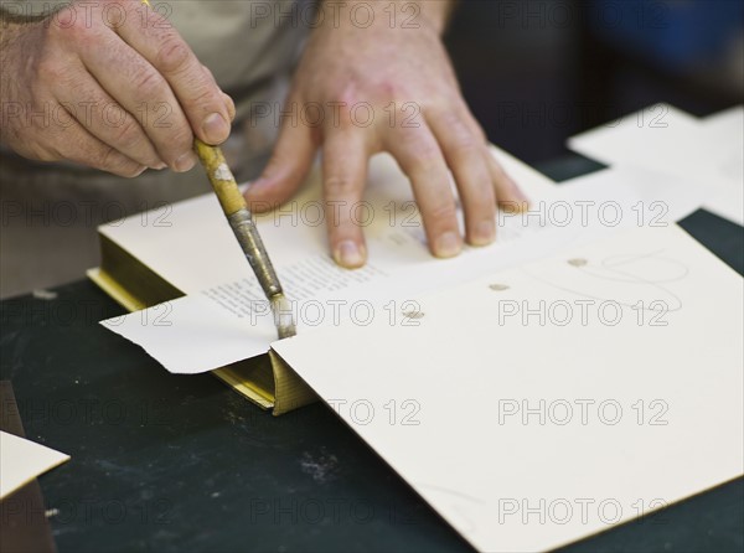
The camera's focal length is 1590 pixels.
Which is the closer of the two, the paint brush seen at 246,233 or pixel 387,82?
A. the paint brush seen at 246,233
B. pixel 387,82
=> A
The book seen at 293,248 is how far from the camera?
A. 34.3 inches
B. 14.6 inches
C. 9.5 inches
D. 22.4 inches
=> A
I want to know how far the paper scrap on table seen at 389,267 is from the camera.
A. 17.1 inches
B. 33.2 inches
C. 64.4 inches
=> B
What's the camera's distance to pixel 130,230?
A. 76.3 inches
B. 34.7 inches
=> B
How much is the distance from the book seen at 293,248 to the paint brush seen at 246,233?
A. 0.3 inches
B. 1.6 inches
C. 0.7 inches
D. 3.5 inches
=> D
Depth estimate for pixel 733,340, please.
A. 29.4 inches
B. 63.4 inches
=> A
Please report the distance between the lens and pixel 159,335.
A. 10.8 inches
B. 30.2 inches
C. 50.5 inches
D. 18.1 inches
=> B
